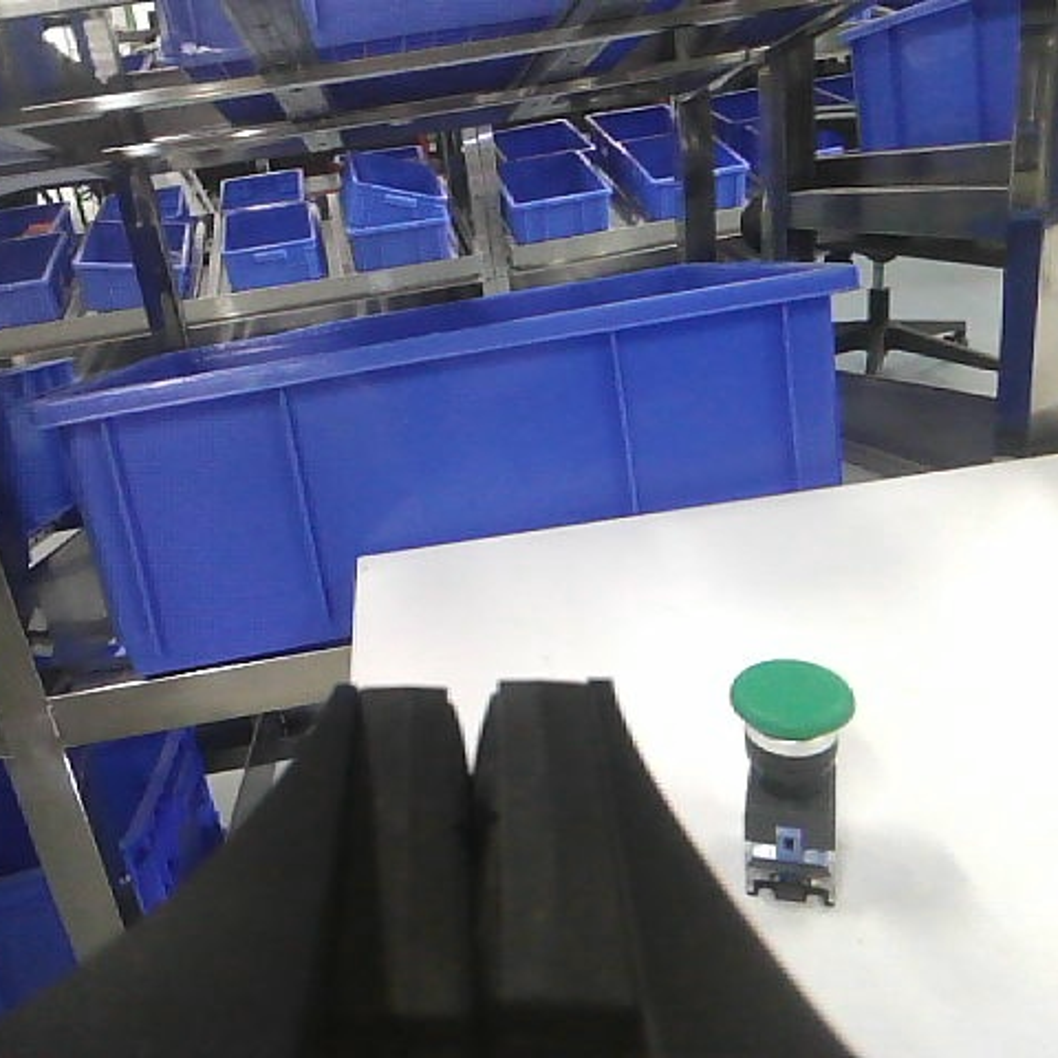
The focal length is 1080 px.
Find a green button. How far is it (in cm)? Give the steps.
Position in the image: (787, 699)
Opposite edges: (732, 699), (854, 699)
Span in pixels = 854 - 732 = 122 px
True span ~ 3.6 cm
Depth = focal length * true span / span in pixels = 1080 * 3.6 / 122 = 31.9 cm
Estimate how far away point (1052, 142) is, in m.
0.589
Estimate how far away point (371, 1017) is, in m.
0.076
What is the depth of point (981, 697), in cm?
42.5
